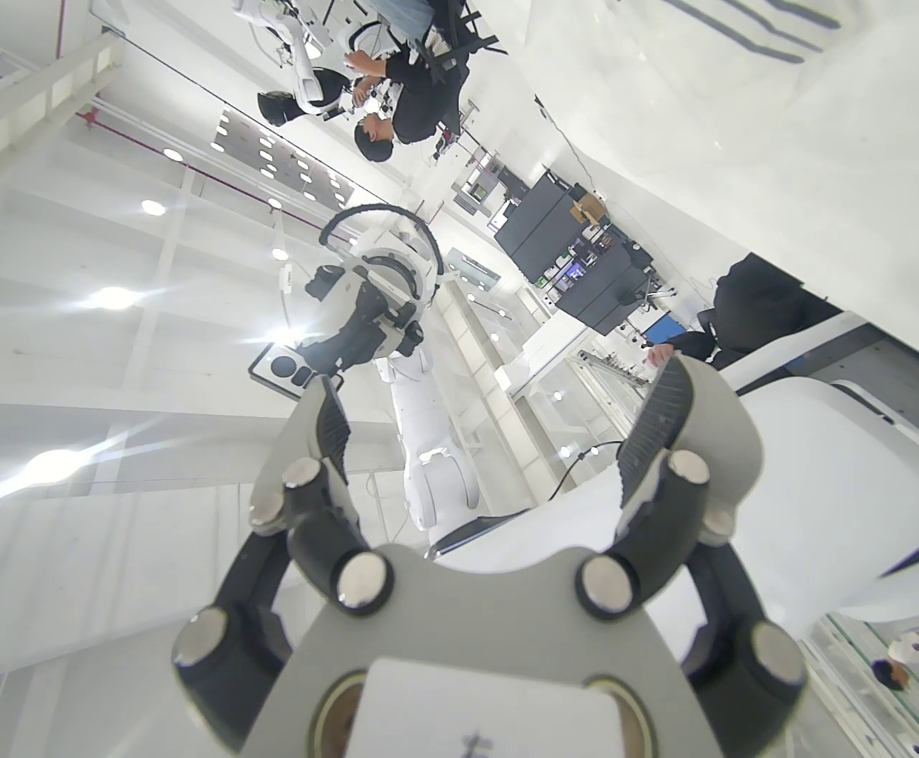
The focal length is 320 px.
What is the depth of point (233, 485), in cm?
383.7
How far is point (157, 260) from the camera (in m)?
4.283
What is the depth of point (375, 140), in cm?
198.2
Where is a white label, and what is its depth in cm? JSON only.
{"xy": [416, 709], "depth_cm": 4.2}
